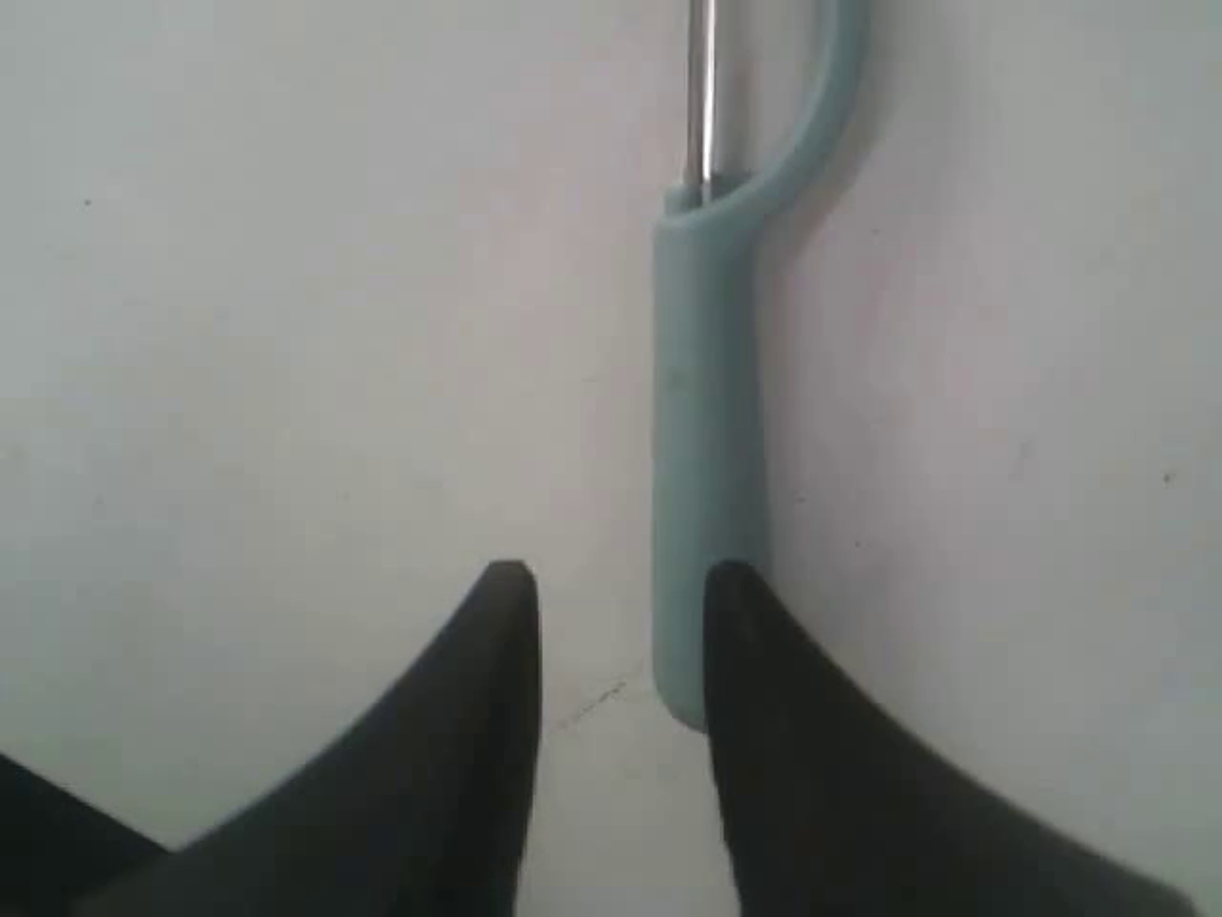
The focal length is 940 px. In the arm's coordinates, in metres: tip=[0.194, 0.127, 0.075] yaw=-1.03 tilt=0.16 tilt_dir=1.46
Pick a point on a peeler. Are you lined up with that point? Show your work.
Peeler: pixel (707, 423)
Spot straight below the gripper: (651, 519)
Gap right in the picture: about 0.010 m
Gap up in the picture: about 0.020 m
Picture right, in the arm's axes = (cos(yaw), sin(yaw)) = (cos(-1.03), sin(-1.03)) = (0.515, -0.857)
Picture up, in the arm's axes = (-sin(yaw), cos(yaw)) = (0.857, 0.515)
Move = gap right * picture right + gap up * picture up = 0.010 * (0.515, -0.857) + 0.020 * (0.857, 0.515) = (0.022, 0.002) m
Target = tip + move = (0.194, 0.127) + (0.022, 0.002) = (0.216, 0.129) m
Length of the move = sqrt(0.022^2 + 0.002^2) = 0.022 m
Lined up (within 0.02 m)? 0.022 >= 0.02, so no
